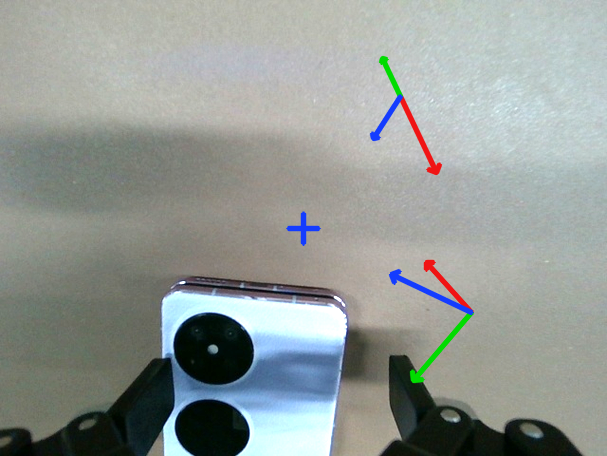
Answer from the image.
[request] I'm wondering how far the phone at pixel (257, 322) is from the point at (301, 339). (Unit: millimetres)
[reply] approx 18 millimeters
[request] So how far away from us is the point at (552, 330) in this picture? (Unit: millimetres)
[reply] About 154 millimeters.
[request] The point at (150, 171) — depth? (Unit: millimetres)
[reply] The camera is 143 millimeters from the point at (150, 171).
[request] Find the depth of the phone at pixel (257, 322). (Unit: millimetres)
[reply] It's about 139 millimeters away.
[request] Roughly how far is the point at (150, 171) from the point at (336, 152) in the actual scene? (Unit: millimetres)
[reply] Looks like 73 millimeters.
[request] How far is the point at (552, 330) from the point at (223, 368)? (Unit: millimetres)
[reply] Straight line: 137 millimeters.
